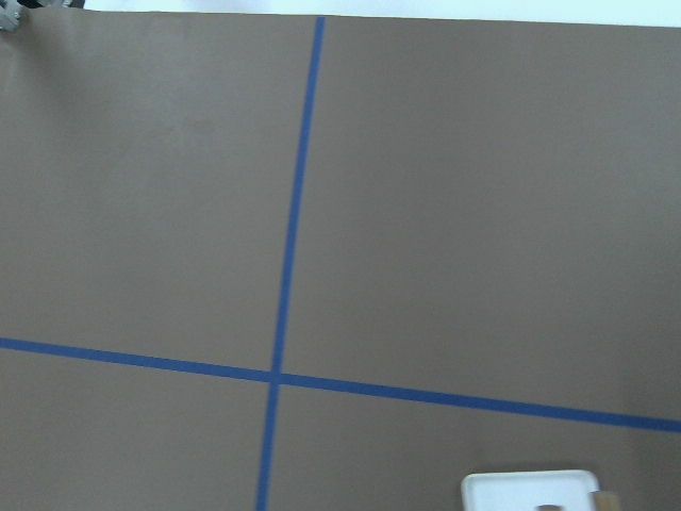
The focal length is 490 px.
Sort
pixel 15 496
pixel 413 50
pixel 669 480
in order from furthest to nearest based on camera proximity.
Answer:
1. pixel 413 50
2. pixel 15 496
3. pixel 669 480

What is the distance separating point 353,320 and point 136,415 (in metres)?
0.216

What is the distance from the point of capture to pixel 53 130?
0.542m

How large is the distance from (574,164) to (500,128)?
78 millimetres

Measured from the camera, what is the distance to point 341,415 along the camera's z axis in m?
0.436

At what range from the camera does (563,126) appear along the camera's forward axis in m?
0.487

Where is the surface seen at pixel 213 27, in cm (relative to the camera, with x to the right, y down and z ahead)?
(-14.4, -26.0, 55.7)

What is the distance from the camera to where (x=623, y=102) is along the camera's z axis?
488 mm

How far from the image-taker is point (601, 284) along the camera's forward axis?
444 millimetres

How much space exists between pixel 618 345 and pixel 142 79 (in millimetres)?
549

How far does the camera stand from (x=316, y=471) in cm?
42.6

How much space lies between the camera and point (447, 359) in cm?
44.0

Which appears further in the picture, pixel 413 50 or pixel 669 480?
pixel 413 50

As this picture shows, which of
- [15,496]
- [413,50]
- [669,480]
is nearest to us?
[669,480]

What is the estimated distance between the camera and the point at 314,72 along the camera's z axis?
0.530 m

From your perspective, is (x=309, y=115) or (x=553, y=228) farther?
(x=309, y=115)

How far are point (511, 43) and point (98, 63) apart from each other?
454mm

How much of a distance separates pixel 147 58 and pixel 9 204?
217 mm

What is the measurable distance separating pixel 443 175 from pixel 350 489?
300mm

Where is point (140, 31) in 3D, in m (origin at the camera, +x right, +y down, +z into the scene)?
(-0.229, -0.259, 0.565)

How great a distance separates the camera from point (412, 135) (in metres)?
0.500

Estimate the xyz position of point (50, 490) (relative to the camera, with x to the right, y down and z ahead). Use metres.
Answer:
(-0.260, 0.208, 0.441)
